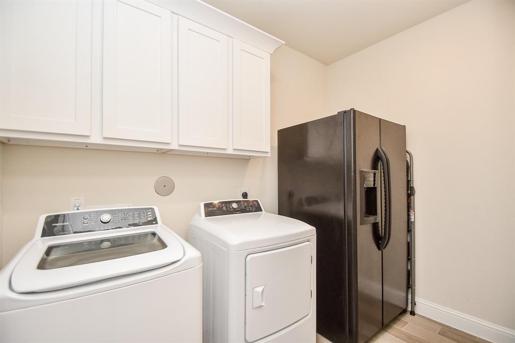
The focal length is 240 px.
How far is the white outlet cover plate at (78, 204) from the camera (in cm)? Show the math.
Opposite edges: (69, 203), (85, 203)
True span ≈ 9.5 cm
Span in the image = 85 - 69 = 16 px
Distance from the camera = focal length × true span / span in the image = 240 × 9.5 / 16 = 142.5 cm
